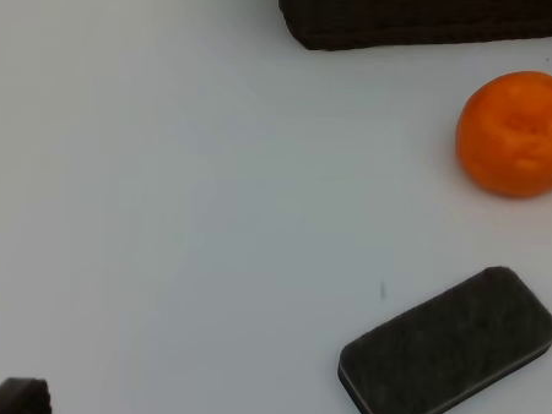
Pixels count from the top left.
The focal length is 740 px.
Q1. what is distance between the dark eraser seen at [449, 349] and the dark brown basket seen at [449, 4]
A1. approximately 0.235 meters

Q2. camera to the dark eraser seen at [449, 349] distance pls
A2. approximately 0.377 meters

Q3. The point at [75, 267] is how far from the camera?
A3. approximately 0.424 meters

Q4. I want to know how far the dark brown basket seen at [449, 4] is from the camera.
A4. approximately 0.489 meters

